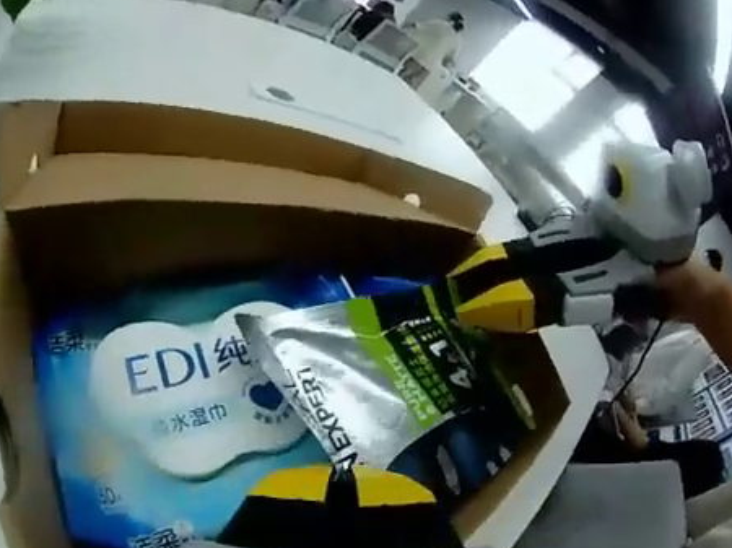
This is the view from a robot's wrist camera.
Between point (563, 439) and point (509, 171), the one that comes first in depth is point (563, 439).
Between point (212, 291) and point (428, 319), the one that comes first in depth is point (212, 291).
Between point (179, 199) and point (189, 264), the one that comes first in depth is point (179, 199).
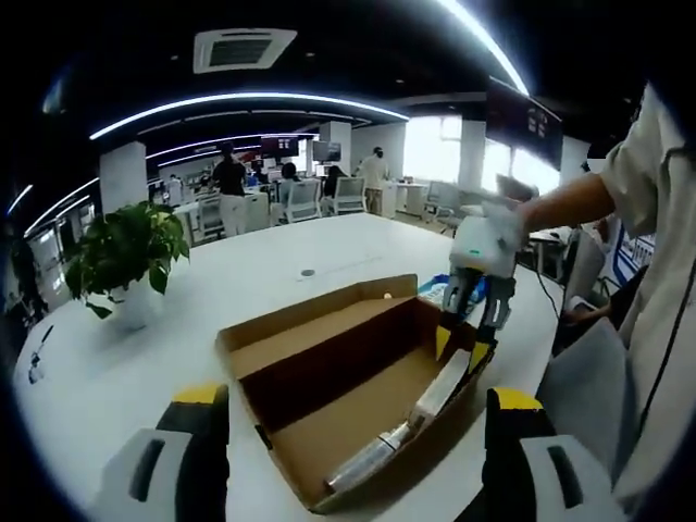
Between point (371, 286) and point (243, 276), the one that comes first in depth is point (371, 286).
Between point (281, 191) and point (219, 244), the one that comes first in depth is point (219, 244).
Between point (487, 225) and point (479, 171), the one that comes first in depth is point (487, 225).
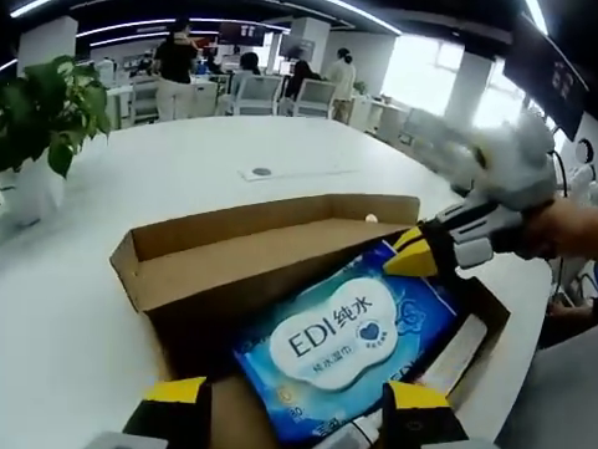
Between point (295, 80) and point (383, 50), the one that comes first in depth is point (295, 80).
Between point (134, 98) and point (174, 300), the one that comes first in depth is point (174, 300).
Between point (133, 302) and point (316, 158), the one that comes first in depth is point (133, 302).
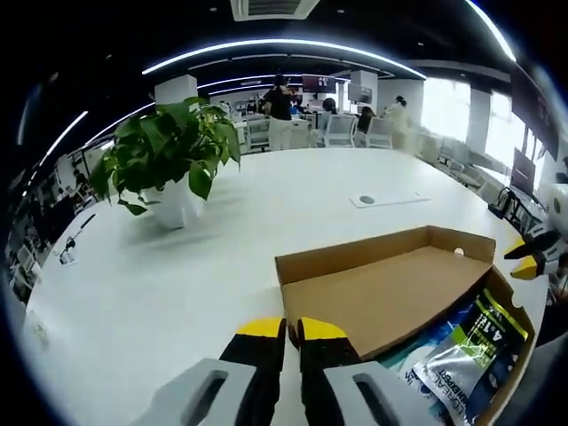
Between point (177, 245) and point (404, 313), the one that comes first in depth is point (404, 313).
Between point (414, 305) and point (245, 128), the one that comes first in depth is point (414, 305).
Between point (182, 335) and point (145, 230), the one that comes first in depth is point (182, 335).
